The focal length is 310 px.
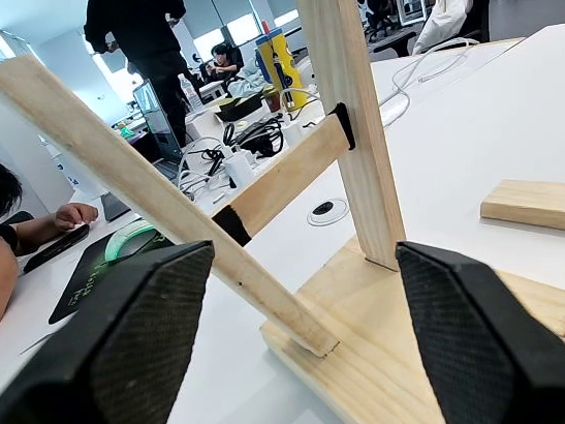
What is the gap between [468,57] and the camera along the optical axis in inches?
26.06

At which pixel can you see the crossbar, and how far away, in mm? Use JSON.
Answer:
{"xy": [283, 176], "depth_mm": 186}

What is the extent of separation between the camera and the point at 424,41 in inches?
52.64

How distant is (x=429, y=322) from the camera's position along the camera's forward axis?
7.5 centimetres

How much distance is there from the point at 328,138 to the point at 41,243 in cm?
101.0

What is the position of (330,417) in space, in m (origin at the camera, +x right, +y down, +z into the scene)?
(0.031, 0.132, 0.194)

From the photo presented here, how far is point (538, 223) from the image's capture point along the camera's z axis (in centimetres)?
23.9

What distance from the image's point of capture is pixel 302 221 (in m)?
0.407

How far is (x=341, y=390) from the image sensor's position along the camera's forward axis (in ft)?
0.591

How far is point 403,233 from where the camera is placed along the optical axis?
0.233 m

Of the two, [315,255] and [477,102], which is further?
[477,102]

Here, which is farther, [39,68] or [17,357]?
[17,357]

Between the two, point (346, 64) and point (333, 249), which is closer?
point (346, 64)

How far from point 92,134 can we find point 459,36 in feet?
5.152

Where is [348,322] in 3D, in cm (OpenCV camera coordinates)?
(4.7, 7.9, 21.7)

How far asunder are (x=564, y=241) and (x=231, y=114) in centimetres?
119.9

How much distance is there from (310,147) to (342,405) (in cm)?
15.4

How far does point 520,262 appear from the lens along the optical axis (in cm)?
22.4
